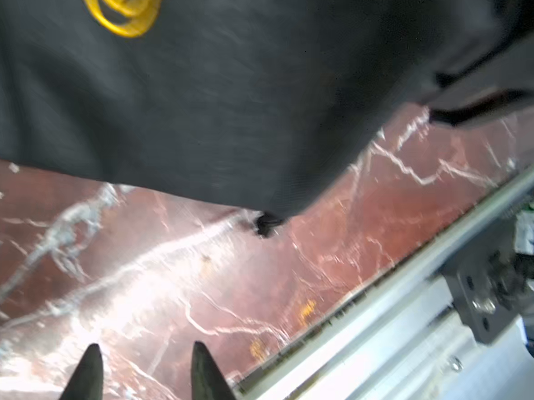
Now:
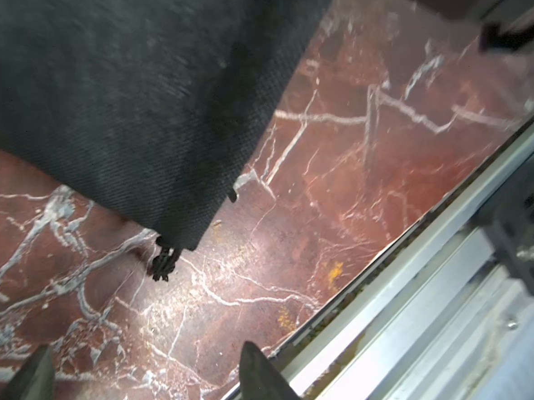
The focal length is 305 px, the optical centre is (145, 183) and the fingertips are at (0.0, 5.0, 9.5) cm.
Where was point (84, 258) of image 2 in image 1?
[80, 284]
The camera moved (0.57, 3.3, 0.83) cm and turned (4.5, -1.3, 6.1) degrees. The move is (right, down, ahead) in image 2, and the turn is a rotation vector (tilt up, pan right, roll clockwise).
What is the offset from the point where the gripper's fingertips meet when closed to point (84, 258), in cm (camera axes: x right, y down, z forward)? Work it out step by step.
Match in image 1: (80, 284)
Lens distortion: small
With the camera's turn undone = (80, 284) rotated by (-4.5, 1.3, -6.1) degrees = (98, 317)
Parallax in y = 317 - 258 = 59 px
Pixels from centre = 317 - 183 = 134 px
Depth = (focal length * move down - pixels from centre * move ahead) / parallax = (305 * 3.3 - 134 * 0.83) / 59 = (1006.5 - 111.22) / 59 = 895.28 / 59 = 15.2 cm
Right of the camera ≈ -3.1 cm
Down from the camera ≈ 3.5 cm
From the fingertips = (right, down, depth) - fingertips = (-3.1, 3.5, 15.2) - (0.0, 5.0, 9.5) = (-3.1, -1.5, 5.7) cm
Between the fingers? no
